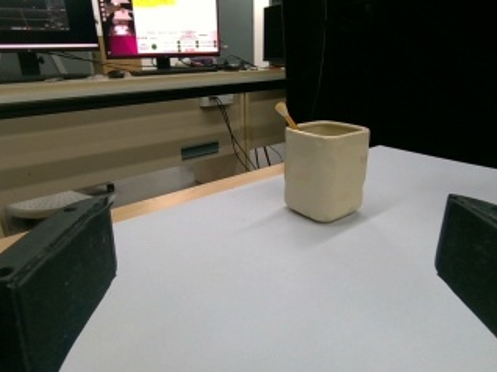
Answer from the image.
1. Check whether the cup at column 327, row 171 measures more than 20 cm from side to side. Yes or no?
no
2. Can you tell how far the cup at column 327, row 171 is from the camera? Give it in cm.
approx. 37.8 cm
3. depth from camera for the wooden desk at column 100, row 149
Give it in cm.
approx. 139.0 cm
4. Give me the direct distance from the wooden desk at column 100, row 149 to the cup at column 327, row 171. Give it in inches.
approx. 47.9 in
